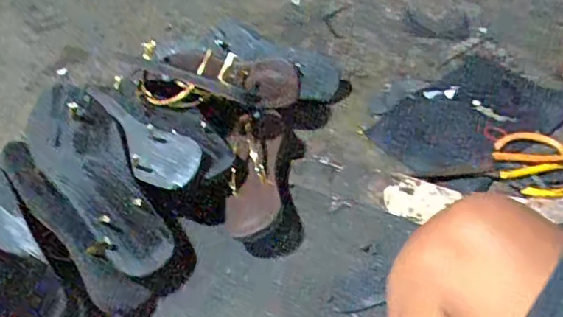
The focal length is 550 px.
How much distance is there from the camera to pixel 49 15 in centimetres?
102.7

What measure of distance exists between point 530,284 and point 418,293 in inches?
3.16

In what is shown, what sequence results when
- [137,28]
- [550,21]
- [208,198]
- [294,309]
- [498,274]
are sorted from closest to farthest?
[498,274] → [294,309] → [208,198] → [550,21] → [137,28]

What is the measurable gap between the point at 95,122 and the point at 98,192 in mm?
100

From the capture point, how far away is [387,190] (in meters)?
0.703

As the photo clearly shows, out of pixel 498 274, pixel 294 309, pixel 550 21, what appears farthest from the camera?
pixel 550 21

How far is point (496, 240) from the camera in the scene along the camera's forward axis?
419 millimetres

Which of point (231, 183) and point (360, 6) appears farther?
point (360, 6)

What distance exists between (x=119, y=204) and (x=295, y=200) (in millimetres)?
218

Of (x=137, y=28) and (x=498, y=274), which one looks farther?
(x=137, y=28)

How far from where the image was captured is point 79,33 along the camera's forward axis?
104.7cm

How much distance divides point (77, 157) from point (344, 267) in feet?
1.118

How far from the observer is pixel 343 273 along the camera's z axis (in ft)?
2.144

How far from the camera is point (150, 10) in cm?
104.1

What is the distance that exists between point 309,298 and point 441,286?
25.1 centimetres

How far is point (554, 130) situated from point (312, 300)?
0.429m

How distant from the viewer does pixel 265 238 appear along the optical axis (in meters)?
0.680

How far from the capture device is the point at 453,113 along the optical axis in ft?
2.683

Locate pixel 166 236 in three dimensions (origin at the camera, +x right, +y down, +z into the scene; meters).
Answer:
(-0.136, 0.092, 0.652)

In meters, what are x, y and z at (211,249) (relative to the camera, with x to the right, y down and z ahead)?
(-0.086, 0.111, 0.670)

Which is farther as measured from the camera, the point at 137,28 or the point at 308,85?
the point at 137,28

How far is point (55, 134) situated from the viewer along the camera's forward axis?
654 millimetres

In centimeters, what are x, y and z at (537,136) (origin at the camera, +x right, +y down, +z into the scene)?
(35.8, -3.0, 76.9)
